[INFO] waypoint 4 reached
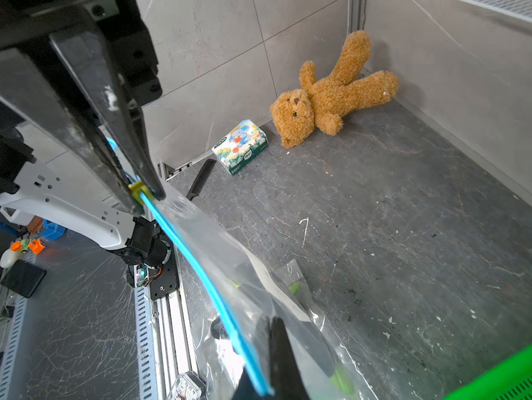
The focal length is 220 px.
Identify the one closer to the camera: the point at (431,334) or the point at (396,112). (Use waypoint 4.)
point at (431,334)

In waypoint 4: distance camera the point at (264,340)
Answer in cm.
7.9

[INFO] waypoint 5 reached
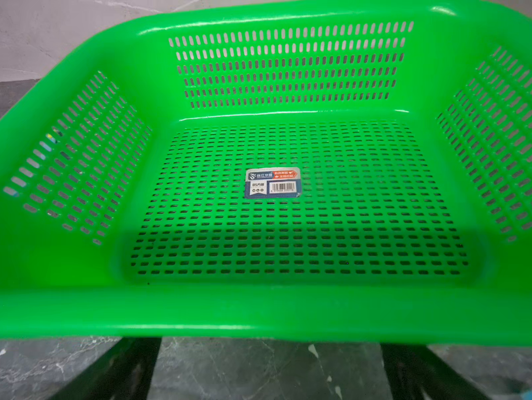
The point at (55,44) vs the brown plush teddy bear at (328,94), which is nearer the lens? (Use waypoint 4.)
point at (55,44)

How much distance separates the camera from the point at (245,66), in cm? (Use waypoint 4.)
64.8

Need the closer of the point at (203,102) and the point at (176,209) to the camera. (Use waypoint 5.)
point at (176,209)

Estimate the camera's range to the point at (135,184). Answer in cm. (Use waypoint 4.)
12.8

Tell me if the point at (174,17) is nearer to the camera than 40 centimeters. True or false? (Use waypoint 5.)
True

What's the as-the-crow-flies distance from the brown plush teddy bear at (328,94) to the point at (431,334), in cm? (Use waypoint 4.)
52.6

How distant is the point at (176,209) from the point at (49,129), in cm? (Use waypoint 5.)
9.7

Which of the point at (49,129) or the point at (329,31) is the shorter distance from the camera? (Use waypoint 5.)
point at (49,129)

